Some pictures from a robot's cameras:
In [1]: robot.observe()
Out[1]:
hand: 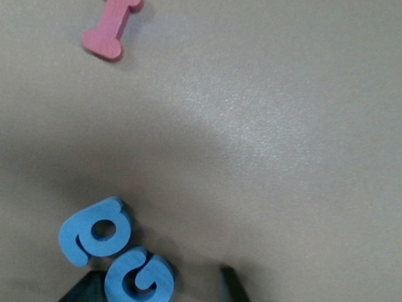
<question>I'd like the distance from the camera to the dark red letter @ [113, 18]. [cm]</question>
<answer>13.0</answer>
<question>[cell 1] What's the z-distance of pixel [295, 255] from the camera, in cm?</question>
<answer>14.9</answer>
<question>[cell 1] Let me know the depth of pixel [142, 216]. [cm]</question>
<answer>14.2</answer>
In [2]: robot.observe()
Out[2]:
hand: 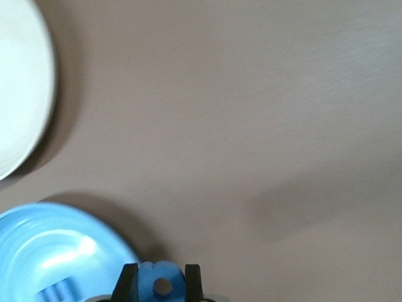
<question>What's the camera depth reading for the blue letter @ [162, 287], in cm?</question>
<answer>15.1</answer>
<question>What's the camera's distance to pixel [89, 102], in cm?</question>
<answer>25.8</answer>
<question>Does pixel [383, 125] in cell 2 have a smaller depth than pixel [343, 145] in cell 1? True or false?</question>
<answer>False</answer>
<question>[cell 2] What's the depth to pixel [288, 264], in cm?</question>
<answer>23.3</answer>
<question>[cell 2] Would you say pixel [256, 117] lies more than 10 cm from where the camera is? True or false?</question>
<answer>True</answer>
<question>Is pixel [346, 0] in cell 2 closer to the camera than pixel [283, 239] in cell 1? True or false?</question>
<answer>False</answer>
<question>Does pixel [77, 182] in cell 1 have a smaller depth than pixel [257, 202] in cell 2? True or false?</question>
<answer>True</answer>
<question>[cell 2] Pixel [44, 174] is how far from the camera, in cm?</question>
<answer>26.7</answer>
